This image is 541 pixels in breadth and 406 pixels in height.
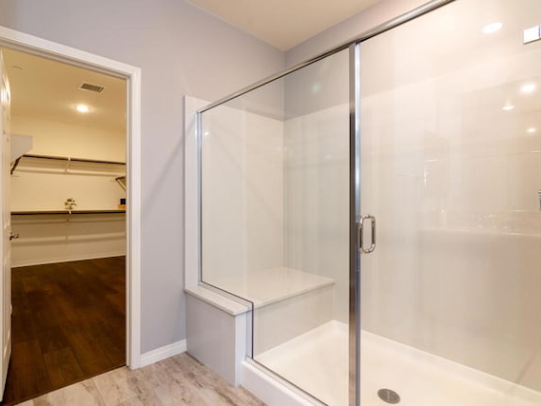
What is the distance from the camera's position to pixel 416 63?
6.94 feet

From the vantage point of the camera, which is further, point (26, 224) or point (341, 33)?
point (26, 224)

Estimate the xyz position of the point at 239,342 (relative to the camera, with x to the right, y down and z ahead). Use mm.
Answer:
(-205, 903, 1868)

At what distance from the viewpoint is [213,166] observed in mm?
2447

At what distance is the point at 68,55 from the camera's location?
1.73 metres

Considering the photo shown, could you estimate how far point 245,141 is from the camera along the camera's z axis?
264 cm

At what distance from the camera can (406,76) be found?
2.17m

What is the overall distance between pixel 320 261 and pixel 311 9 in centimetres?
214

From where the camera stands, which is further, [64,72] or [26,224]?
[26,224]

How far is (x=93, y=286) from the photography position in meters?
3.88

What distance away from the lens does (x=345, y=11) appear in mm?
2495

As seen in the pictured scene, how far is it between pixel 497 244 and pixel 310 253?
1.32m

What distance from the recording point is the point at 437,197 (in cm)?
202

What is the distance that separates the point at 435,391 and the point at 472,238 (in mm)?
973

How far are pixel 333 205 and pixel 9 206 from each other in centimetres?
247

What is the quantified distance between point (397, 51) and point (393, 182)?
980 mm

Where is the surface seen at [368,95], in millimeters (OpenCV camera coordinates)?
(757, -833, 2264)

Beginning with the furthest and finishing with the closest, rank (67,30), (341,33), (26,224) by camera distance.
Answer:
(26,224) > (341,33) > (67,30)

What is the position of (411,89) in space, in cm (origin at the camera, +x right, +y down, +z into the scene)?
(102, -83, 214)

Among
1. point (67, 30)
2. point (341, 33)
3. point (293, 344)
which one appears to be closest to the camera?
point (67, 30)

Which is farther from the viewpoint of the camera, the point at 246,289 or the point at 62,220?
the point at 62,220

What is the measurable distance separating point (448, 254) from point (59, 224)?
6.09 metres

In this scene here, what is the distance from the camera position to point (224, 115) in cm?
244
